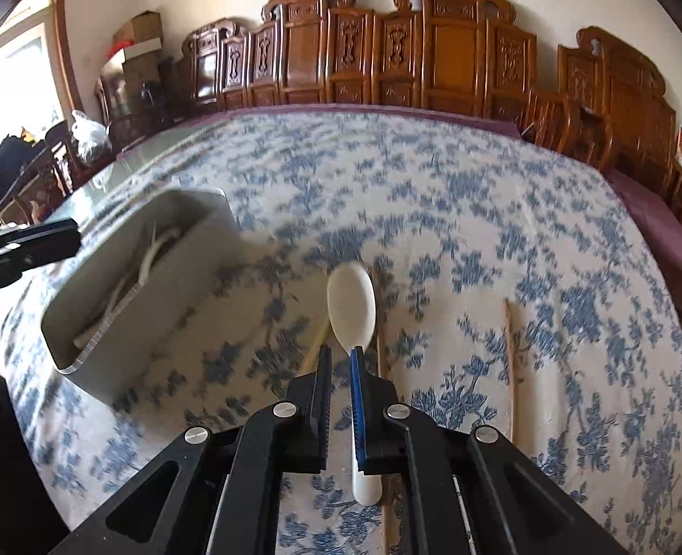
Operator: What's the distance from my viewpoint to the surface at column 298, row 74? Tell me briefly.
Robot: 113.8 cm.
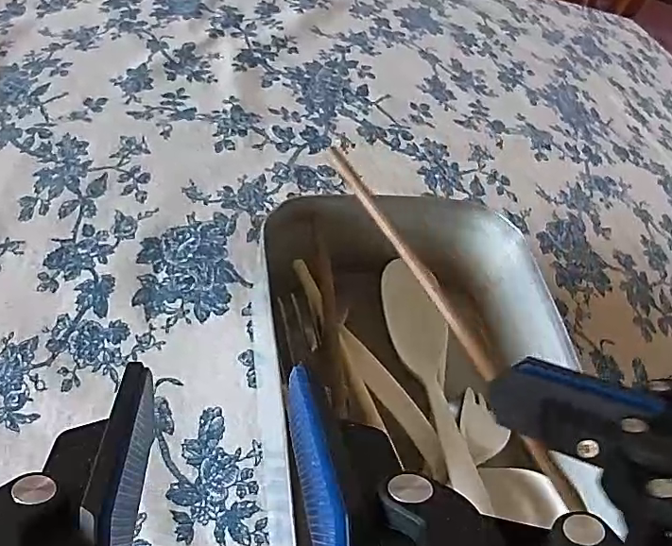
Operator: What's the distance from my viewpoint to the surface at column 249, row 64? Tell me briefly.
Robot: 41.4 cm.
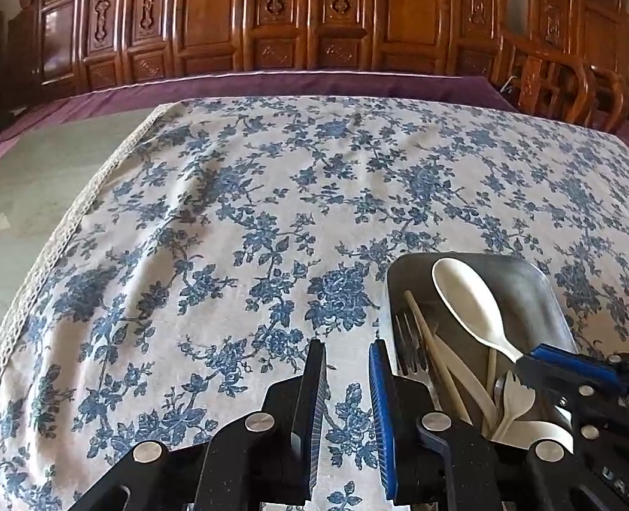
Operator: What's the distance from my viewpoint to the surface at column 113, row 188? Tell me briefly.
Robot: 41.7 cm.
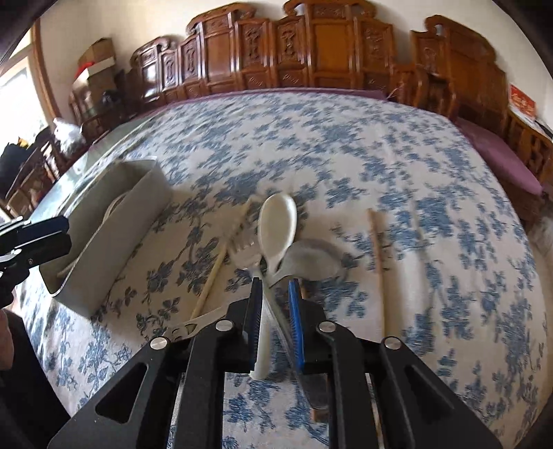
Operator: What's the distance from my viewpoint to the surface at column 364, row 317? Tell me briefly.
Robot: 13.8 cm.
